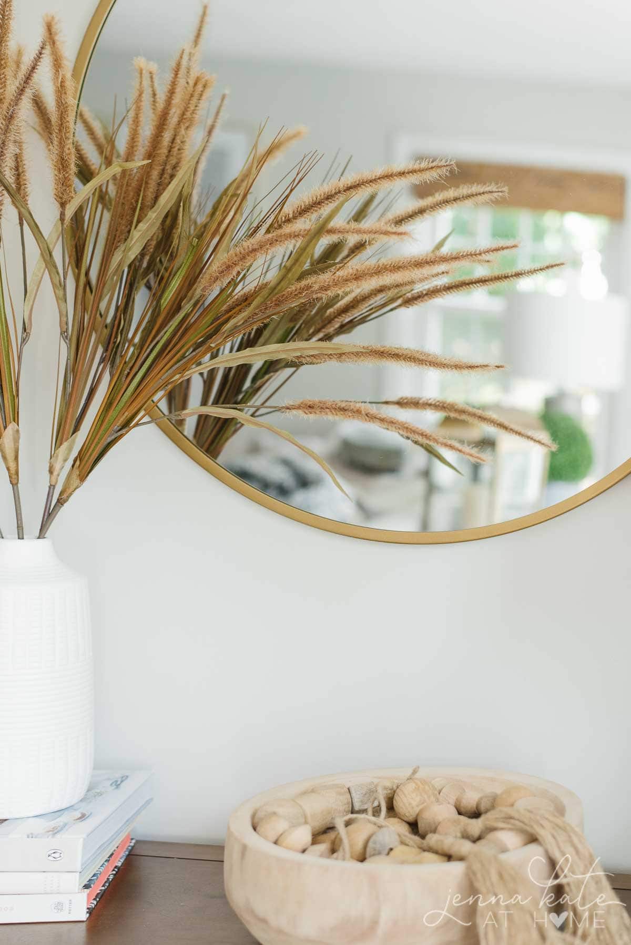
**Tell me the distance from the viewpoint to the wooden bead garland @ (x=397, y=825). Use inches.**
The wooden bead garland @ (x=397, y=825) sits about 40.0 in away.

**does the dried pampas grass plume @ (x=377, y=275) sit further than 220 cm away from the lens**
No.

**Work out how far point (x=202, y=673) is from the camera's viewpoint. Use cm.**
That's 125.3 cm.

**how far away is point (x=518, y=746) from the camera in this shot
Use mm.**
I'd estimate 1230 mm.

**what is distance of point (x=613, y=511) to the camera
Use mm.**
About 1220 mm from the camera.

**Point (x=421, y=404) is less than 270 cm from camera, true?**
Yes.

